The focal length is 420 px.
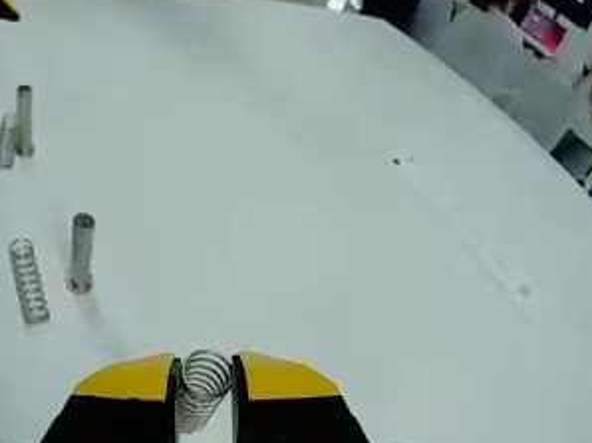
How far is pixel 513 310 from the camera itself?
0.39 m

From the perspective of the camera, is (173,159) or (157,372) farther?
(173,159)

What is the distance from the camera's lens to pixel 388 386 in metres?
0.27

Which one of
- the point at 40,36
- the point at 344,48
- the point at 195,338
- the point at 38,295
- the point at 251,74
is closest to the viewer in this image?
the point at 38,295

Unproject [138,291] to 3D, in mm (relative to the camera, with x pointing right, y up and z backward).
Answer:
(-94, -44, -242)

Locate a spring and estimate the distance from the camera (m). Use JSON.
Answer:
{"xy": [205, 390], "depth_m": 0.117}

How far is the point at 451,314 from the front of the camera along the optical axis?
349 mm

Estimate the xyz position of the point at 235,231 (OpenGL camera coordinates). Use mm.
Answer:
(-45, -7, -312)

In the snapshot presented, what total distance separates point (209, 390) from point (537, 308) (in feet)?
1.41

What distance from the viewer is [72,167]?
284mm

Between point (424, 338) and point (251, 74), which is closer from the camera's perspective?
point (424, 338)

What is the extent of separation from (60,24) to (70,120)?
0.21 meters

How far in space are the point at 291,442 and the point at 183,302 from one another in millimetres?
191

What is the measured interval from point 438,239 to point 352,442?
37.1 centimetres

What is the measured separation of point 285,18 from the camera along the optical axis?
0.74m

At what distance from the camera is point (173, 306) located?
0.25 metres

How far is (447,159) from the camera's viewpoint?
57.0 centimetres

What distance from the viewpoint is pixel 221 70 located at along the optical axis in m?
0.49
